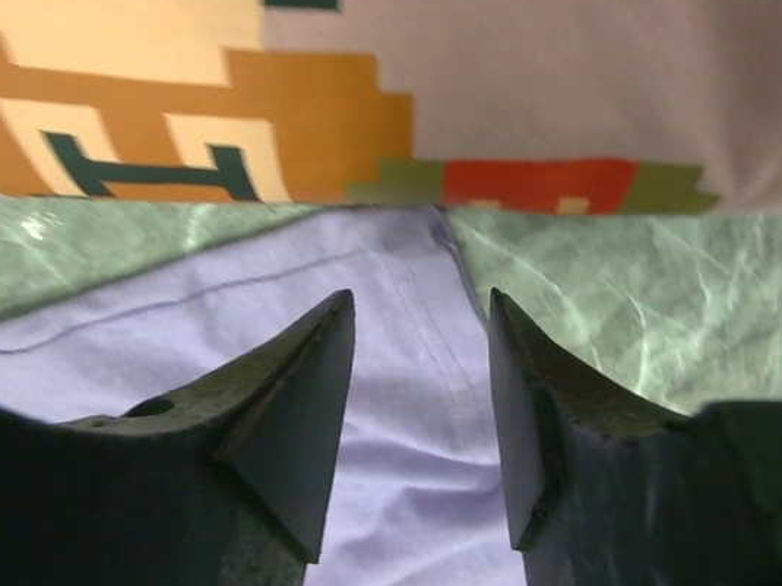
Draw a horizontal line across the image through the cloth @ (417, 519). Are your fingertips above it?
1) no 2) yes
2
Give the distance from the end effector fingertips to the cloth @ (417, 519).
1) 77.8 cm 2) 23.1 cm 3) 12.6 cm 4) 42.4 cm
3
